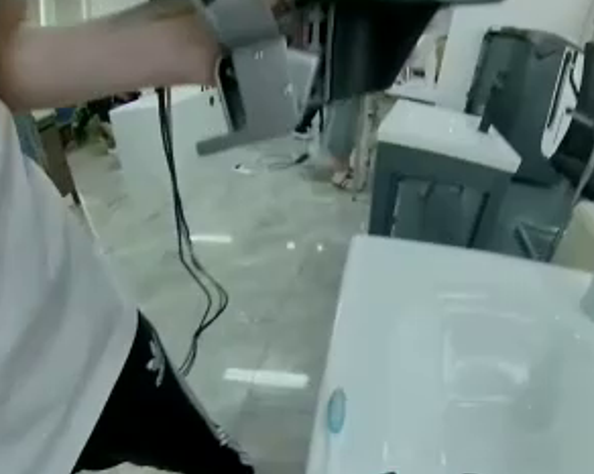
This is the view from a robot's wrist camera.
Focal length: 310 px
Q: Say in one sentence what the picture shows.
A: The picture shows a room with a white basin, a grey cabinet with a white top, and a person in a white top beside some equipment with hanging cables.
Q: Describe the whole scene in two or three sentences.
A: A person in a white top and black bottoms with white markings stands at the left of an indoor space with a shiny, grey tiled floor, with an arm stretched out near some grey and black equipment and dangling dark cables. A glossy white basin fills the lower right, and behind it is a grey cabinet with a white top. Other furniture and parts of other people can be seen in the background.
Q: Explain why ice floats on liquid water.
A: Ice floats because water expands as it freezes, making ice less dense than liquid water.
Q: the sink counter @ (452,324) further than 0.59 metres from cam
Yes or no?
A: no
